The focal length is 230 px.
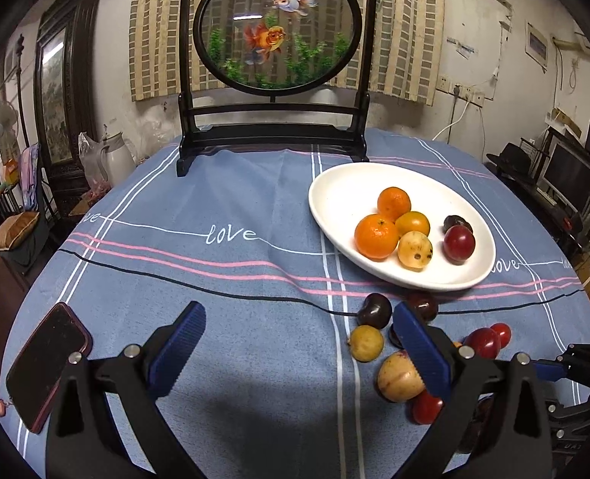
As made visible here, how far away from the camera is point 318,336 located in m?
0.171

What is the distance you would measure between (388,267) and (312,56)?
372 millimetres

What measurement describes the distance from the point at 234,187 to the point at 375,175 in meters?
0.220

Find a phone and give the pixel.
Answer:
(43, 364)

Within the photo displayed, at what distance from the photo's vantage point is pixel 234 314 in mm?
187

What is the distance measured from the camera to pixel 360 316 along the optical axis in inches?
7.01

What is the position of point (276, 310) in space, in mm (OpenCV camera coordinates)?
(-16, 59, 190)

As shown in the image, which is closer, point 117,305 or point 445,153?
point 117,305

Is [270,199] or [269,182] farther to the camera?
[269,182]

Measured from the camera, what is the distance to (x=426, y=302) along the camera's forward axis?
0.570 ft

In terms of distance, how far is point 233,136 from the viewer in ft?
1.381

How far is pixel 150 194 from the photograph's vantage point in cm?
31.5

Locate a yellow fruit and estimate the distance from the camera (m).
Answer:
[397, 381], 0.127 m

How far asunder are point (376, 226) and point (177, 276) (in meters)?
0.200

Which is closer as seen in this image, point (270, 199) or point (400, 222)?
point (400, 222)

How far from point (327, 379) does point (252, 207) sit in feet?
0.732

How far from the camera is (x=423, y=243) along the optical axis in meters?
0.204

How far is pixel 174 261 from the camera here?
0.734 ft

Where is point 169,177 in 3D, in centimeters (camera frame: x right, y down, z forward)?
(-22.2, -10.8, 36.2)
